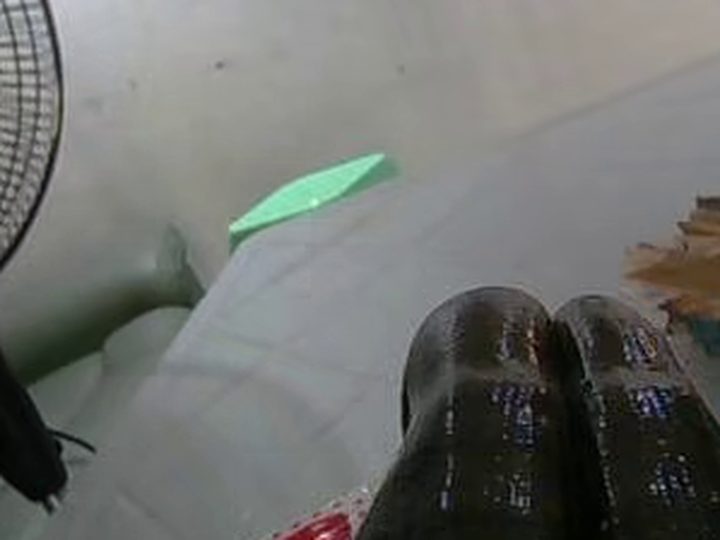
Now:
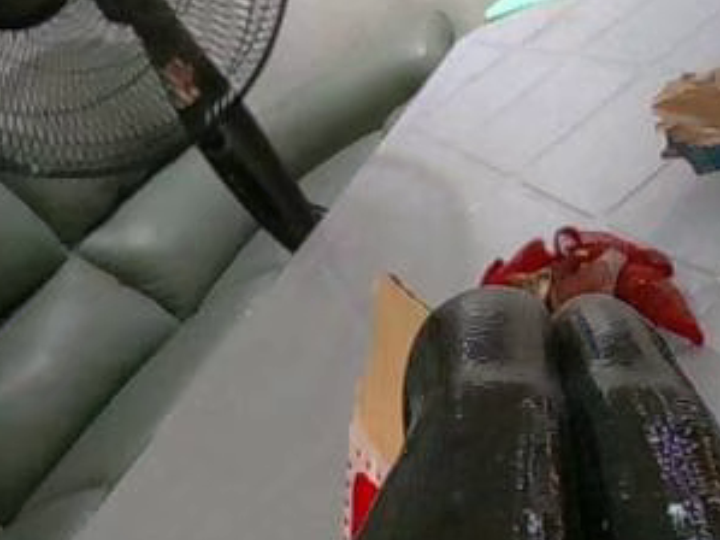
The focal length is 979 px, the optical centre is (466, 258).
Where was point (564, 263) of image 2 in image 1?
hidden
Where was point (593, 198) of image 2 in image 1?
hidden
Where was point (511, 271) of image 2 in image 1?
hidden
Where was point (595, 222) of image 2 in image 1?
hidden
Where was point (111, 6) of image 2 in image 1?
out of view
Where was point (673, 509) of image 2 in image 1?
on the gripper
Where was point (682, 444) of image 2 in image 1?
on the gripper
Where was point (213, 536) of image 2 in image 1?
out of view
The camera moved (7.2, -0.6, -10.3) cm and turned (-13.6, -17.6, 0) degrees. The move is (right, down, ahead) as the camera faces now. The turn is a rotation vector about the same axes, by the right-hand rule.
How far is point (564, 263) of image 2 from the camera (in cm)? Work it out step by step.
Match in image 1: hidden, so can't triangulate
Depth ~ 34.5 cm
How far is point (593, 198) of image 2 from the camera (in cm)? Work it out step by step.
Match in image 1: hidden, so can't triangulate
Depth ~ 46.1 cm
